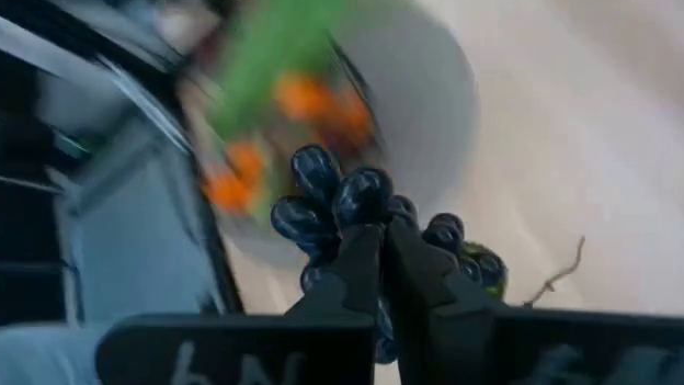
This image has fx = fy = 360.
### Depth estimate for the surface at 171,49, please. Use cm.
55.4 cm.

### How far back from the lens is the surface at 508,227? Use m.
0.321 m.

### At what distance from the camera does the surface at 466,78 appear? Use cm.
36.6 cm.

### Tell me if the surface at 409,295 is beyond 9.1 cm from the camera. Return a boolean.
False

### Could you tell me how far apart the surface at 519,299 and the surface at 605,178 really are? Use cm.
12.5 cm.

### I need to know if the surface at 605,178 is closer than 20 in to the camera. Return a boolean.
True

